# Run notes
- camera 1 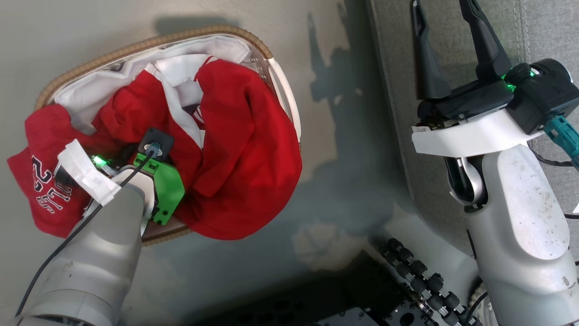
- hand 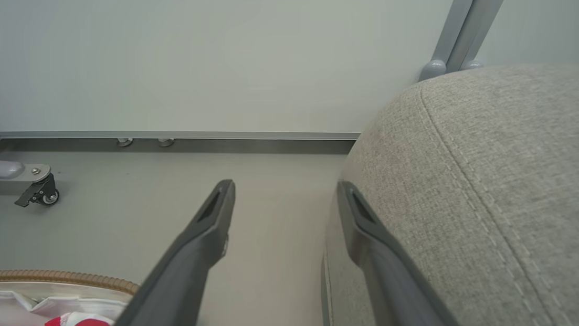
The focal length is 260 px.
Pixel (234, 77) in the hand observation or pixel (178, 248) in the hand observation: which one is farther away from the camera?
pixel (234, 77) in the hand observation
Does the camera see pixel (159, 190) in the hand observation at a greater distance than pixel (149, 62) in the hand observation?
yep
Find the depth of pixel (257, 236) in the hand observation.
457 millimetres
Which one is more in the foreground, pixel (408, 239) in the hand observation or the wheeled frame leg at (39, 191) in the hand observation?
pixel (408, 239) in the hand observation
